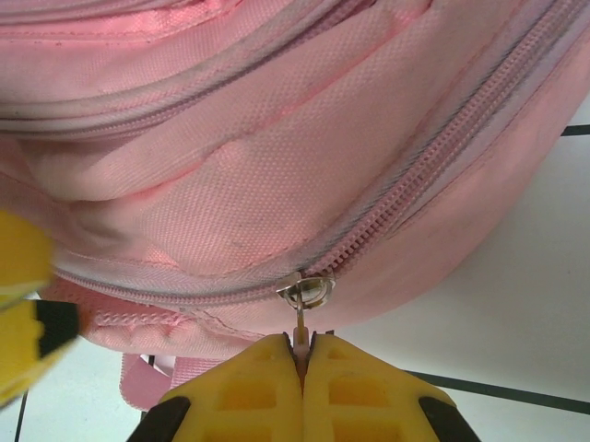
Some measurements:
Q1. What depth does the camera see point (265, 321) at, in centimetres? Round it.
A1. 12cm

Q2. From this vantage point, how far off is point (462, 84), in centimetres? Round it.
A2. 11cm

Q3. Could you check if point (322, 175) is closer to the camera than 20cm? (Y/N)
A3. Y

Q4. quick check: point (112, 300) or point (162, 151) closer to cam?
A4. point (162, 151)

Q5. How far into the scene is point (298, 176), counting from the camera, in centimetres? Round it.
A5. 10cm

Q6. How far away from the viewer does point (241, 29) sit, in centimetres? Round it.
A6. 11cm

